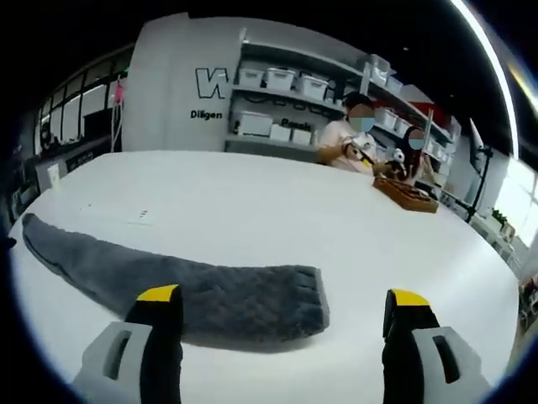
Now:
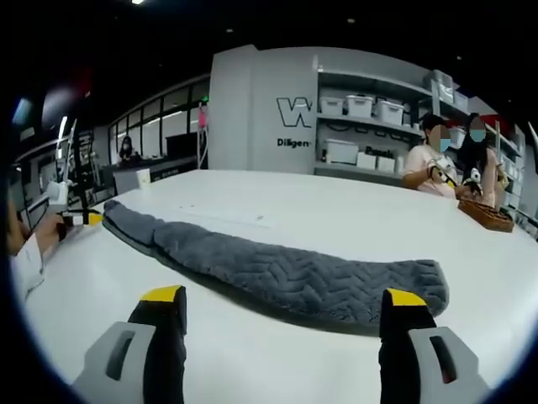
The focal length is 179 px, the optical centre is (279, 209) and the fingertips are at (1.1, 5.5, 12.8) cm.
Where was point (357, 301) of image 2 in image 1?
[218, 318]
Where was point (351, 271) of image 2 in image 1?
[215, 281]
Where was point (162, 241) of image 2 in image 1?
[60, 258]
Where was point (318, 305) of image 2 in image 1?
[180, 323]
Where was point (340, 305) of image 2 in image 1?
[201, 323]
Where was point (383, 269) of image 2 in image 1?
[253, 277]
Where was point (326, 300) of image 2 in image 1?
[186, 317]
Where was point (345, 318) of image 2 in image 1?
[212, 335]
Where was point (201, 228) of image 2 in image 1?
[90, 237]
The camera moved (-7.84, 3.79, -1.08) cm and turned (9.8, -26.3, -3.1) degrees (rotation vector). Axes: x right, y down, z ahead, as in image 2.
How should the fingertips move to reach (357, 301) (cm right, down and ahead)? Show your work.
Match in image 1: (218, 318)
Lens distortion: too large to triangulate
Depth by eye ≈ 15.0 cm
Right of the camera ≈ 7.9 cm
Down from the camera ≈ 9.2 cm
From the fingertips = (right, down, depth) − fingertips = (7.9, 9.2, 15.0) − (1.1, 5.5, 12.8) = (6.8, 3.7, 2.2) cm
Between the fingers? no
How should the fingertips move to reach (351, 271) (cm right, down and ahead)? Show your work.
Match in image 1: (215, 281)
Lens distortion: too large to triangulate
Depth by eye ≈ 19.0 cm
Right of the camera ≈ 8.6 cm
Down from the camera ≈ 7.3 cm
From the fingertips = (right, down, depth) − fingertips = (8.6, 7.3, 19.0) − (1.1, 5.5, 12.8) = (7.5, 1.8, 6.2) cm
Between the fingers? no
